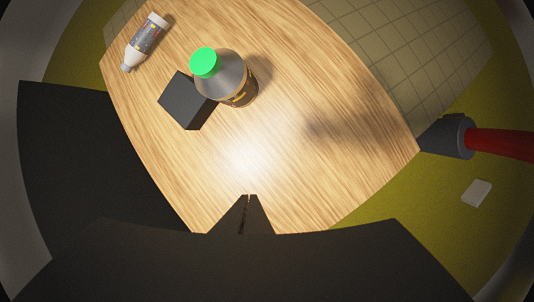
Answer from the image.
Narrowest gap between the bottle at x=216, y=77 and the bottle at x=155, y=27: 0.18 m
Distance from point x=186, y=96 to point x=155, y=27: 0.18 m
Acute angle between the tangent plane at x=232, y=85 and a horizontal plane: 55 degrees
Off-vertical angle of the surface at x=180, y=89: 90 degrees
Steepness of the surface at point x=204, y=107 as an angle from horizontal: 89 degrees
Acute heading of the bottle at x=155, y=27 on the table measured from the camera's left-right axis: 48 degrees
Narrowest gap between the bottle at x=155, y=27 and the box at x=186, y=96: 0.12 m
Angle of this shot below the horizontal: 80 degrees
